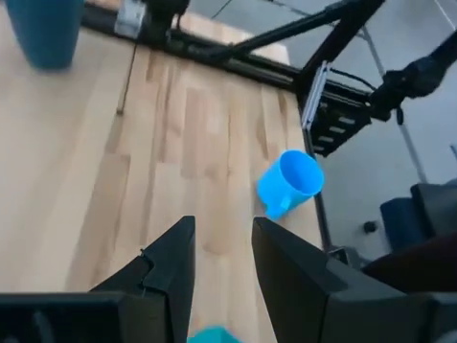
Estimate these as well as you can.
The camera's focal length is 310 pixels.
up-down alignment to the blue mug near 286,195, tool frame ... Down by 0.147 meters
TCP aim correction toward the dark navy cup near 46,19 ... Left by 0.160 meters; up by 0.097 meters
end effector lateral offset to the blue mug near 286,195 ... Right by 0.133 meters
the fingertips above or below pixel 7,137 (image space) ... Below
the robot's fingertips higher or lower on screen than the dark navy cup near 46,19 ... Lower
